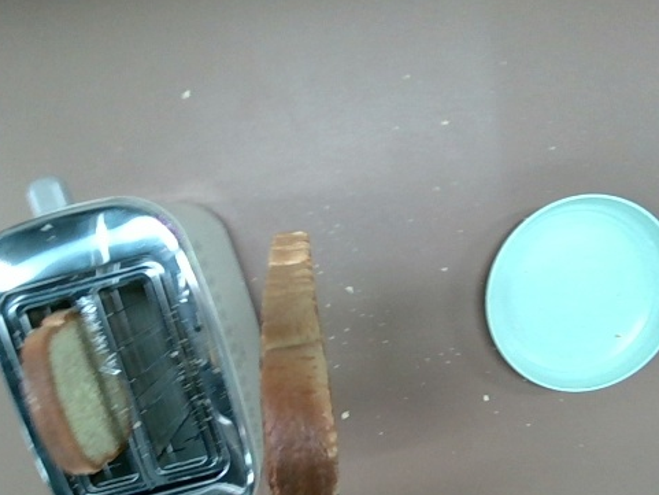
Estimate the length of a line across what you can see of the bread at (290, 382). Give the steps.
Actual size: about 1.7 cm
Opposite edges: (262, 384), (328, 380)
Apparent size = sqrt((328 - 262)^2 + (384 - 380)^2) = 66 px
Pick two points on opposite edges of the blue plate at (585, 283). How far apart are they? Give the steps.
Actual size: about 19.7 cm
Opposite edges: (542, 208), (626, 376)
Apparent size = sqrt((626 - 542)^2 + (376 - 208)^2) = 188 px
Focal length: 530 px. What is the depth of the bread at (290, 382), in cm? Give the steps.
Depth = focal length * actual size / apparent size = 530 * 1.7 / 66 = 13.7 cm
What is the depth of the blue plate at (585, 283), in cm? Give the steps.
Depth = focal length * actual size / apparent size = 530 * 19.7 / 188 = 55.5 cm
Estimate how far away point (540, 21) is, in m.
0.496
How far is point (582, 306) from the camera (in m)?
0.544
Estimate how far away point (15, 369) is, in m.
0.360
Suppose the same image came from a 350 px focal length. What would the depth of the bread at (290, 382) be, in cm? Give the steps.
Depth = focal length * actual size / apparent size = 350 * 1.7 / 66 = 9.0 cm
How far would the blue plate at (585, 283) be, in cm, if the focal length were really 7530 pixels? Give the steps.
Depth = focal length * actual size / apparent size = 7530 * 19.7 / 188 = 789.0 cm
